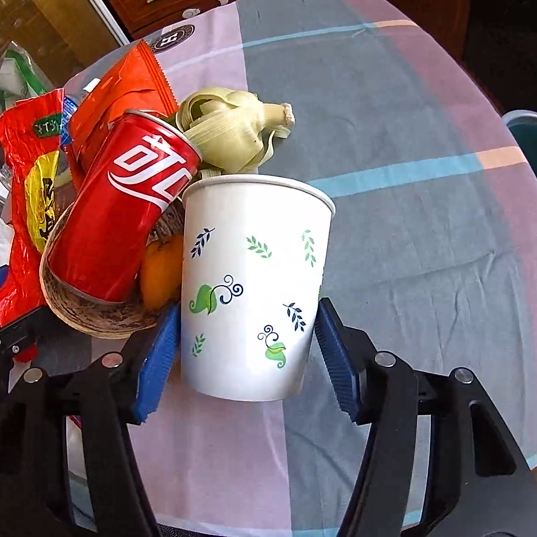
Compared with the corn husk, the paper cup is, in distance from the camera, closer.
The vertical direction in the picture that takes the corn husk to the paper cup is down.
